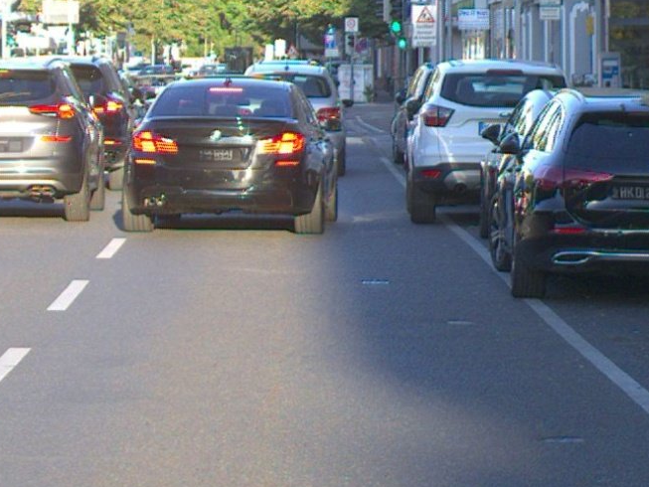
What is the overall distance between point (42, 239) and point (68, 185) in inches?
94.5

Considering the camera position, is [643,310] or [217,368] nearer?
[217,368]

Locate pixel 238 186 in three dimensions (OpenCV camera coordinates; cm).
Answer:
(-79, -52, 3098)

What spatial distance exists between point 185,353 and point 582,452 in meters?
5.00

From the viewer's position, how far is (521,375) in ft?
59.9

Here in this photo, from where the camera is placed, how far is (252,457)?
45.9ft

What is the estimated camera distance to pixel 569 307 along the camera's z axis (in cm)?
2341

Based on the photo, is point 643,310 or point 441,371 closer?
point 441,371

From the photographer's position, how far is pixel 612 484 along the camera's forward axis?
43.4 feet

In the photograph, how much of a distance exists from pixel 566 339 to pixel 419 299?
331 cm

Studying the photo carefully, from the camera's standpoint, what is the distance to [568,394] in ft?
56.5

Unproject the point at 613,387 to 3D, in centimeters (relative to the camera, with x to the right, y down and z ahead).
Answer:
(150, 73, 1763)

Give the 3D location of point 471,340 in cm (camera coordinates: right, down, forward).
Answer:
(88, 58, 2042)

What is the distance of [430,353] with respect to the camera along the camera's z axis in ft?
64.5

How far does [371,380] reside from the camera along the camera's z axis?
57.9 feet

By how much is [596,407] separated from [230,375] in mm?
2371

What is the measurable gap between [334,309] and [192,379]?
5.19 m

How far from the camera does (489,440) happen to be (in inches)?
586

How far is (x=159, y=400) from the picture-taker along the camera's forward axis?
1664 centimetres

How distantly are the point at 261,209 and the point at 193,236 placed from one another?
1.02m
